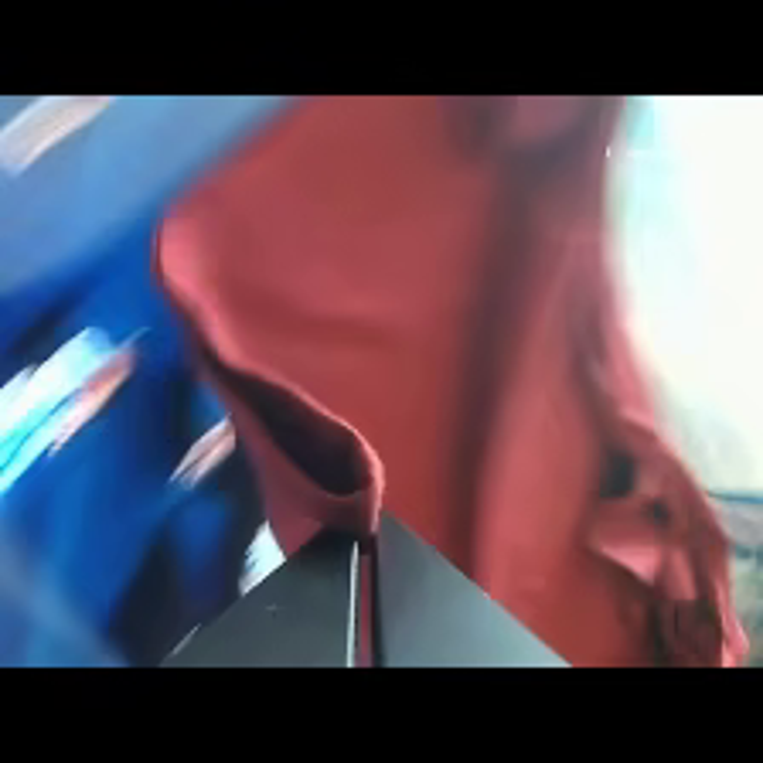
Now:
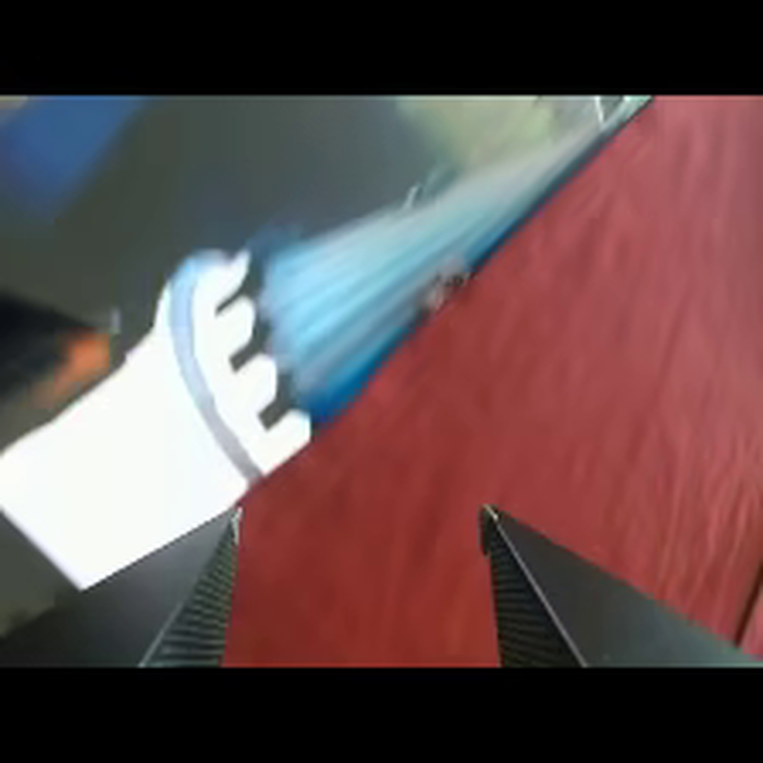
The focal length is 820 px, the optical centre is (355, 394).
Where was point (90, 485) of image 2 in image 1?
out of view
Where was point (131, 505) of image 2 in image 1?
out of view
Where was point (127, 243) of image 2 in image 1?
out of view
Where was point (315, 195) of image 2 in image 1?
out of view
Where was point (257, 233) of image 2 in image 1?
out of view
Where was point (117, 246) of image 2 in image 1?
out of view
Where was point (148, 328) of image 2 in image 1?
out of view
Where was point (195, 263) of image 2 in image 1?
out of view
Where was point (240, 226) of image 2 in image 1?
out of view
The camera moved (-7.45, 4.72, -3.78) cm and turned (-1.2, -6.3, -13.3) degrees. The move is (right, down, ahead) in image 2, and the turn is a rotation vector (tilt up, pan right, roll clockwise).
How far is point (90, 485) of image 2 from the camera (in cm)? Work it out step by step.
Match in image 1: out of view, so can't triangulate
Depth ~ 22.4 cm
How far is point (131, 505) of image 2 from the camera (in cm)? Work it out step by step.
Match in image 1: out of view, so can't triangulate
Depth ~ 23.3 cm
